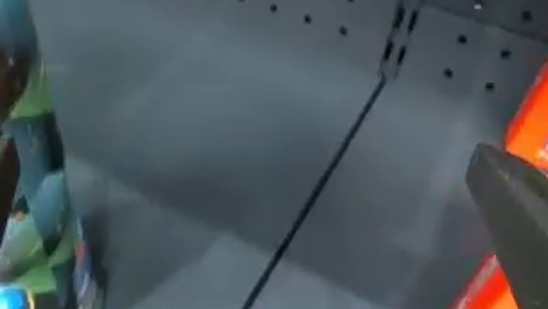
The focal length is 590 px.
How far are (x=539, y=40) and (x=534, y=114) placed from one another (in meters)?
0.049

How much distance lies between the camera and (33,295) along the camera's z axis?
0.665 feet

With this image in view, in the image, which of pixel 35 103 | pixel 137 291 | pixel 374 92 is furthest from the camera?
pixel 374 92

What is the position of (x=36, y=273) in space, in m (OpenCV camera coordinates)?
(-0.083, 0.042, 0.197)

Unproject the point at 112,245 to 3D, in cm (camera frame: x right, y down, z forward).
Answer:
(-8.1, 4.5, 28.3)

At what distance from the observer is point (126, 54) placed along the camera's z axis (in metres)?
0.382

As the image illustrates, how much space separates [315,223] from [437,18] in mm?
151

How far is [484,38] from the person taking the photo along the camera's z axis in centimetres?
35.9

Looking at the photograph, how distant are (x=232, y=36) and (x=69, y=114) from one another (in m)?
0.122

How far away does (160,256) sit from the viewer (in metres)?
0.282

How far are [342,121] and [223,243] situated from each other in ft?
0.357

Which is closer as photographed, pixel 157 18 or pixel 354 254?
pixel 354 254

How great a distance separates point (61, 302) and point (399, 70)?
0.256 m

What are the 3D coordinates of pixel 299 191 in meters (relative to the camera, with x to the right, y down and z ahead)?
(0.012, 0.020, 0.314)

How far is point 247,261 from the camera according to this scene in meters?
0.285

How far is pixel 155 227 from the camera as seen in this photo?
0.292 m

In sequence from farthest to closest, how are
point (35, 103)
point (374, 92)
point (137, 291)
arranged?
point (374, 92) > point (137, 291) > point (35, 103)

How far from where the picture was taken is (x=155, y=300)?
267 millimetres

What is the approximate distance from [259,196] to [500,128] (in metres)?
0.151

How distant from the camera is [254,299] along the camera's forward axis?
274mm

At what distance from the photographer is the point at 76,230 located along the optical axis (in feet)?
0.707

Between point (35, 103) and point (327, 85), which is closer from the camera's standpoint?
point (35, 103)
